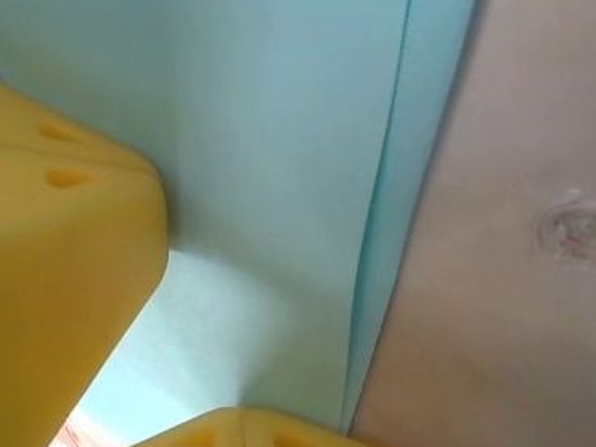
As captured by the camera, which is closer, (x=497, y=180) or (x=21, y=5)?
(x=497, y=180)

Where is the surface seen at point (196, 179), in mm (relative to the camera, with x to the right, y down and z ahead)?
(-13, -6, 80)

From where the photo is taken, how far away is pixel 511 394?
70 millimetres

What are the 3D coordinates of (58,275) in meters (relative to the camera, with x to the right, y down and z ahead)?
(-0.024, 0.005, 0.063)

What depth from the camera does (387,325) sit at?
74mm

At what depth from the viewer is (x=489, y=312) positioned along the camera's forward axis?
0.068 meters

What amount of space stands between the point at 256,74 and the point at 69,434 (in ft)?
0.295

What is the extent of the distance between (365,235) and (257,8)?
27 mm

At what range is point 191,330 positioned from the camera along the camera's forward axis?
92mm

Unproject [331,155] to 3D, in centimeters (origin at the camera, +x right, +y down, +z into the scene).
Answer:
(0.4, -0.7, 6.9)

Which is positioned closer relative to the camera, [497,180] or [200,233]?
[497,180]

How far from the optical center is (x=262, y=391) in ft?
0.293

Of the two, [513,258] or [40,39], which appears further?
[40,39]

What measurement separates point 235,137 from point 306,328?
2.6 centimetres

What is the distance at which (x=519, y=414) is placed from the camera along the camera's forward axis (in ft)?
0.231

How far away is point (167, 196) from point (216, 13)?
26mm

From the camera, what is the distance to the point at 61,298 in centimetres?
6.4

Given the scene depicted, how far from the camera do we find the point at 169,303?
0.093 meters

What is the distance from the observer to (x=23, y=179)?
6.4cm

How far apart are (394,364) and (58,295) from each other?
3.9 cm

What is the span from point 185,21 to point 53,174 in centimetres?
2.3
